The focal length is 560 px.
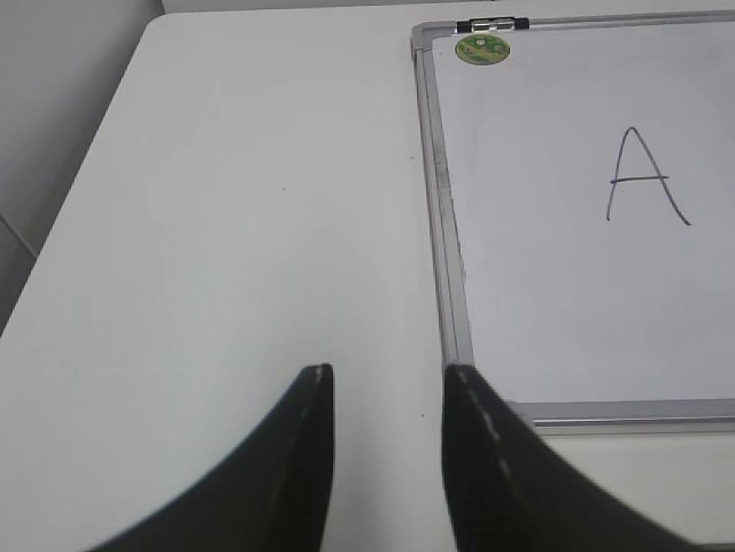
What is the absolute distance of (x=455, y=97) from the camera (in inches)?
19.46

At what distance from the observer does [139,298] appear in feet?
1.194

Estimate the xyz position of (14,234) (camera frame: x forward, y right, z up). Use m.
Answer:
(0.445, -0.279, 0.020)

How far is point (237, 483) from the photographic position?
75 mm

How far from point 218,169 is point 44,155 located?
0.546 feet

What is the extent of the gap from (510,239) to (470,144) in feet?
0.342

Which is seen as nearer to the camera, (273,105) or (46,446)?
(46,446)

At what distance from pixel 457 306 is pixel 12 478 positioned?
25.9 centimetres

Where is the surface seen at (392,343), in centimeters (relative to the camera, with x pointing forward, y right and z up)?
(34.2, 1.3, -5.1)

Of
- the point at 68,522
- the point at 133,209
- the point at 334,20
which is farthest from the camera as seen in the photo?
the point at 334,20

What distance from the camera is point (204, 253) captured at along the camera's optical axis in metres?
0.388

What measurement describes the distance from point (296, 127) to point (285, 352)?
22.0 centimetres

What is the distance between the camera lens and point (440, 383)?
12.67 inches

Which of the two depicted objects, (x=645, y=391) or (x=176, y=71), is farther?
(x=176, y=71)

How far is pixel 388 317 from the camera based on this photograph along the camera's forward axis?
1.160 feet

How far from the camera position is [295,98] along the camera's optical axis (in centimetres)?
50.5

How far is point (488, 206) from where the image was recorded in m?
0.408

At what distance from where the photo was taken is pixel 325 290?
36.8cm

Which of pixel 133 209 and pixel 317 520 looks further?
pixel 133 209

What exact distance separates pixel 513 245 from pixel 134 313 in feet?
0.824

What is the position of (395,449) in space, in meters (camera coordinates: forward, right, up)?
(0.300, 0.013, -0.100)

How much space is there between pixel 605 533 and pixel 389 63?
52.6 cm

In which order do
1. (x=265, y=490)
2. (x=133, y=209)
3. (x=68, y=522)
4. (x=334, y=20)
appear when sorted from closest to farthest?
(x=265, y=490) → (x=68, y=522) → (x=133, y=209) → (x=334, y=20)
